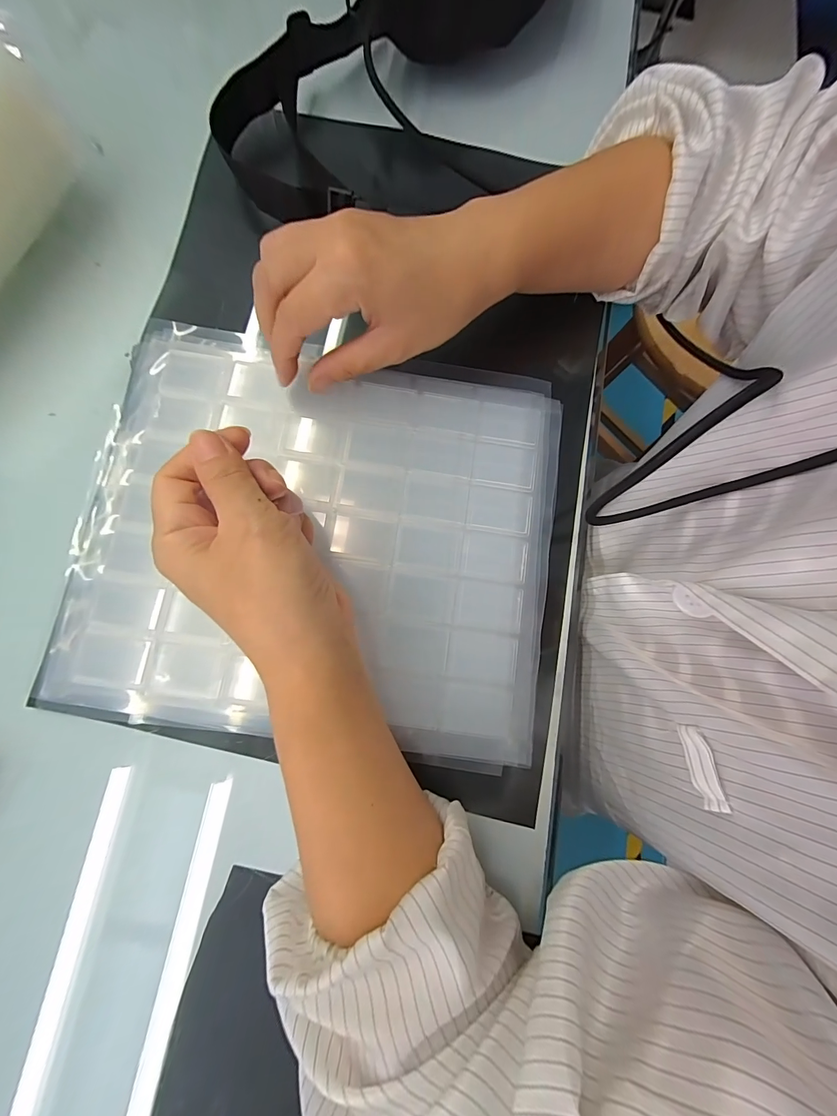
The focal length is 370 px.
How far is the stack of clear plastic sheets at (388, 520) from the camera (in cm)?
22.9
